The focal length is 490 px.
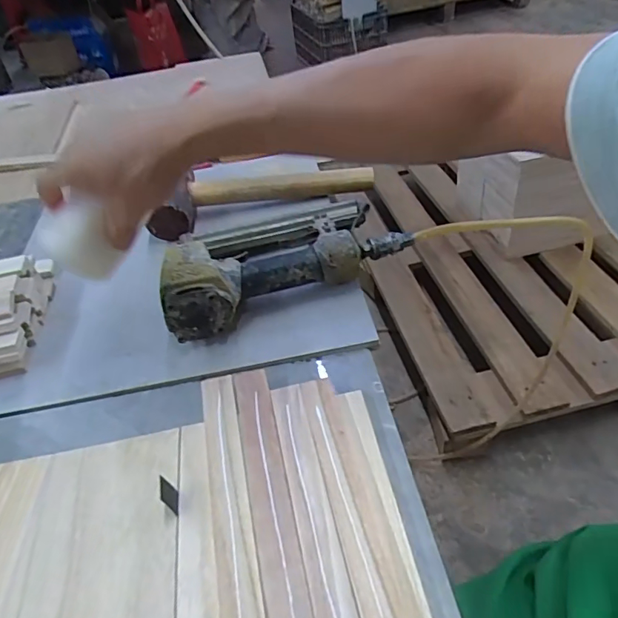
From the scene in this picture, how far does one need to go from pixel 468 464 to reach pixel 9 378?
899 millimetres

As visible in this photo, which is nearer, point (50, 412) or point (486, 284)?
point (50, 412)

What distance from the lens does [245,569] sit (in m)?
0.310

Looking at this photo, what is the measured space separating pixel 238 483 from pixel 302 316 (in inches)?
7.08

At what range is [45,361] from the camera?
479mm

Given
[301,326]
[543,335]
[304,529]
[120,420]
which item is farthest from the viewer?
[543,335]

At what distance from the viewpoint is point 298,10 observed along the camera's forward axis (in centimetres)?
252.4

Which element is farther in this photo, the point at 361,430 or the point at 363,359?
the point at 363,359

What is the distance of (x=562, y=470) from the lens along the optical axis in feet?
3.357

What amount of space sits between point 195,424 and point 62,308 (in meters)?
0.250

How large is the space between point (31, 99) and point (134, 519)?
105.8 cm

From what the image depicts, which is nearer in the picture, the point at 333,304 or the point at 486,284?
the point at 333,304

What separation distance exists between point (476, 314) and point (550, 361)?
21.5 cm

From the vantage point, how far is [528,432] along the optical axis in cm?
107.6

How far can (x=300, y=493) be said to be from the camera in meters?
0.343

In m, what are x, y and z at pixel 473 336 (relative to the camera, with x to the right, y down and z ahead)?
(0.385, 0.065, 1.137)

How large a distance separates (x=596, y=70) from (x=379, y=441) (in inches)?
10.71

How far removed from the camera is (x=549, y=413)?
0.984 m

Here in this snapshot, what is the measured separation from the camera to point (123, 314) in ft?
1.690

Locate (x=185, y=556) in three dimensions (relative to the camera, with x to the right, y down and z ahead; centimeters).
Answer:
(-8.2, 16.6, 32.5)

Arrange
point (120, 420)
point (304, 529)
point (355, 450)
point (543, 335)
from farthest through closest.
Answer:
point (543, 335)
point (120, 420)
point (355, 450)
point (304, 529)

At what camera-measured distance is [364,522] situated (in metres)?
0.324

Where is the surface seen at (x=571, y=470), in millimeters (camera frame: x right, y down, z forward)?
(552, 340, 1023)
